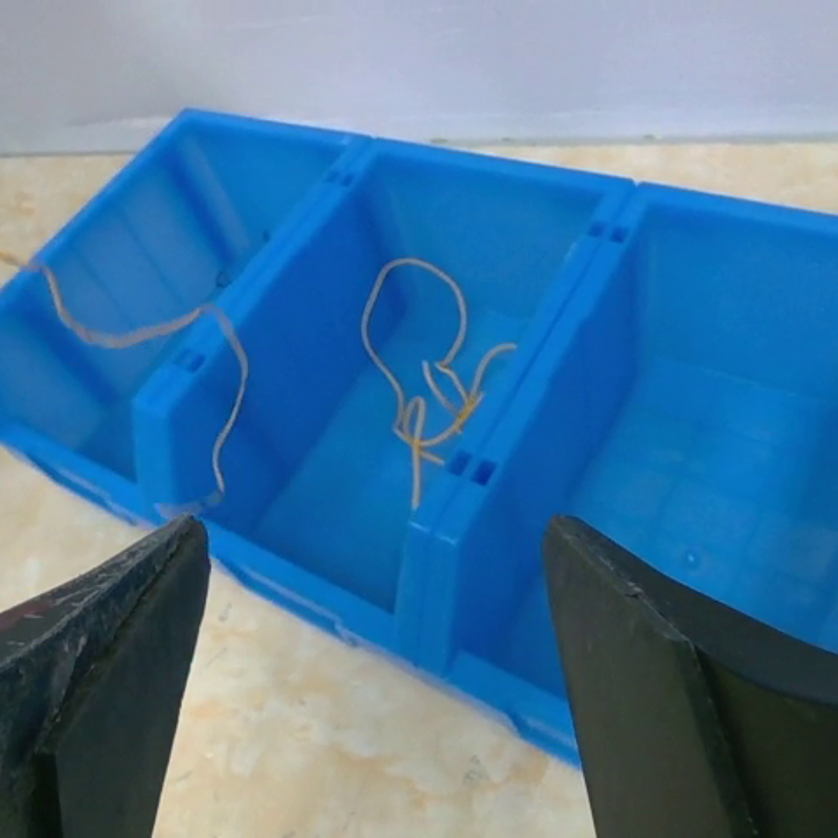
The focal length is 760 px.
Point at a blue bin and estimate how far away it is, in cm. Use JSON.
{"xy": [728, 405], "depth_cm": 40.1}
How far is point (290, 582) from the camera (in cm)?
34.3
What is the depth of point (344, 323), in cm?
43.8
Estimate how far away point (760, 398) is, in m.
0.399
